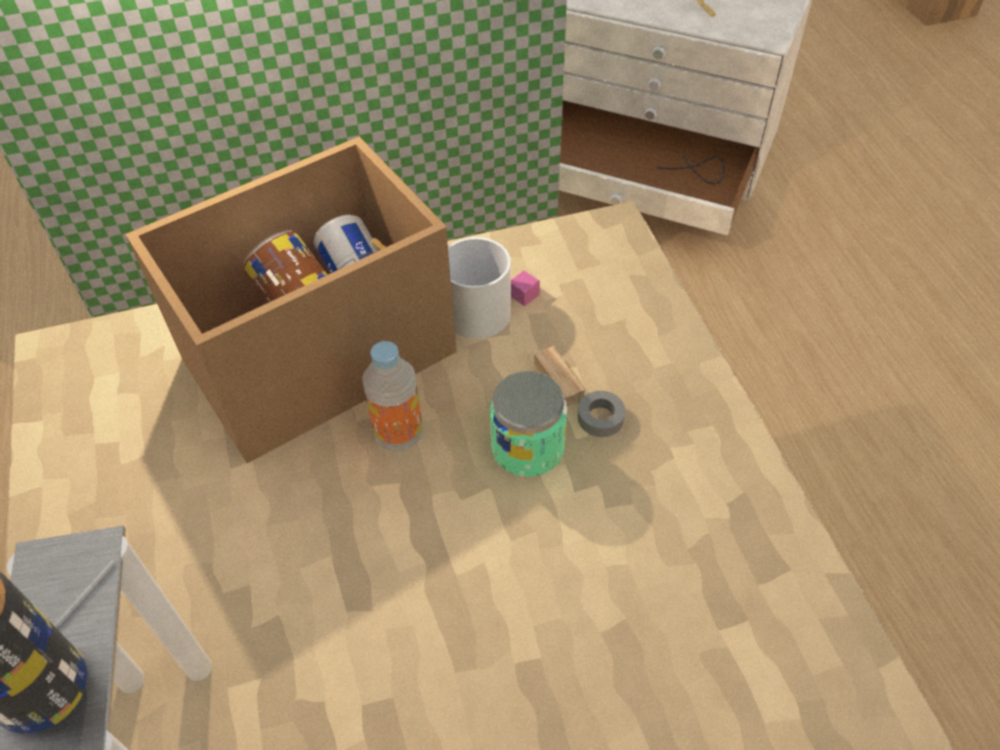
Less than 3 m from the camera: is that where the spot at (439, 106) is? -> yes
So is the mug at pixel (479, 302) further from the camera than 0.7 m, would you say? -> yes
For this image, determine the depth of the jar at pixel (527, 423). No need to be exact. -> 1.0 m
